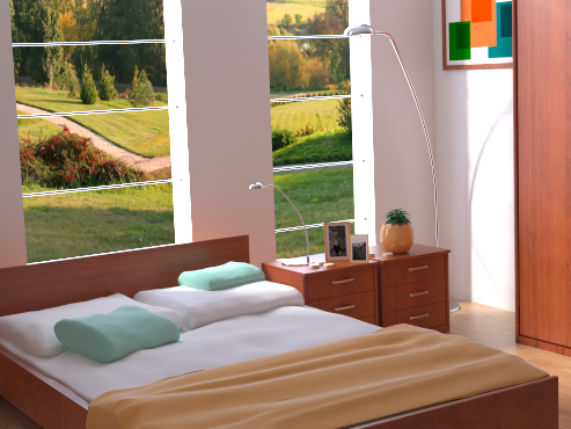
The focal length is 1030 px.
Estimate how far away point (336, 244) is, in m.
5.04
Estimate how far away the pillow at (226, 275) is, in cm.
482.5
